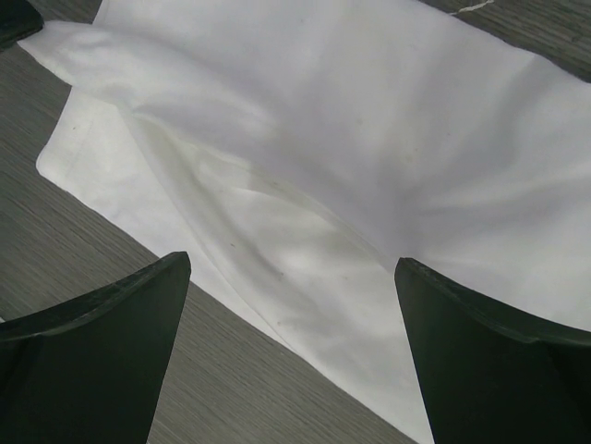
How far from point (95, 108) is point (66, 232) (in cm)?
10.2

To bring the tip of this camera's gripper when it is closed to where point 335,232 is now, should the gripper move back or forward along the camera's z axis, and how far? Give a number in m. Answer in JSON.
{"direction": "forward", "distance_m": 0.057}

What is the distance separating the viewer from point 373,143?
0.190m

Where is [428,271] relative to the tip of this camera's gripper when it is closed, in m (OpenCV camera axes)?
(0.047, -0.001, -0.028)

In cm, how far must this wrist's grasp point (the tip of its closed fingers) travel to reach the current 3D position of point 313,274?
6.8

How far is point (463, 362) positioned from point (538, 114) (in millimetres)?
131

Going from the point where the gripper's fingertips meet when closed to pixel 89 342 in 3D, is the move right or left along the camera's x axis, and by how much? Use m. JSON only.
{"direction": "left", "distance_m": 0.043}

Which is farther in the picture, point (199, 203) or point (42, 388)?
point (199, 203)

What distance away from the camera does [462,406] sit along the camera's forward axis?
0.091m

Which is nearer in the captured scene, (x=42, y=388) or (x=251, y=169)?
(x=42, y=388)

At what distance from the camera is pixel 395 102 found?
0.182 meters

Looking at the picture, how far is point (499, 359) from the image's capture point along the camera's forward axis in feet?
0.243

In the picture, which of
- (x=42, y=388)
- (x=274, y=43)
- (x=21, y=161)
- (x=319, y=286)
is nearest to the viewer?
(x=42, y=388)

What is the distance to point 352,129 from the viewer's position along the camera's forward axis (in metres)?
0.192

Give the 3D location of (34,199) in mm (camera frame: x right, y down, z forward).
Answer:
(-206, -17, 281)

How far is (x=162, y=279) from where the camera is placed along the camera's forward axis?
12.2 centimetres

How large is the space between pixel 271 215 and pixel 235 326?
0.277 feet

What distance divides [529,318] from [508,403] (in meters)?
0.022

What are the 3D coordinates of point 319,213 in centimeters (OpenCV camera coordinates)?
(1.3, -0.5, 20.7)

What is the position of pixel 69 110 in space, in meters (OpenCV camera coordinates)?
(-0.155, -0.076, 0.244)

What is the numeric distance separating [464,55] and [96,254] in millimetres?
274

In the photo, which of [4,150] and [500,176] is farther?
[4,150]

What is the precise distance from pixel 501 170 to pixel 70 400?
0.187 m

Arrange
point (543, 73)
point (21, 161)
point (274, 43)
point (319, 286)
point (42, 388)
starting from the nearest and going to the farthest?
point (42, 388) < point (543, 73) < point (274, 43) < point (319, 286) < point (21, 161)

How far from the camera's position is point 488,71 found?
0.166m

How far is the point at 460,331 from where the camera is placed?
3.60 inches

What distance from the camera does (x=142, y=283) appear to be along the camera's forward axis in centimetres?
10.7
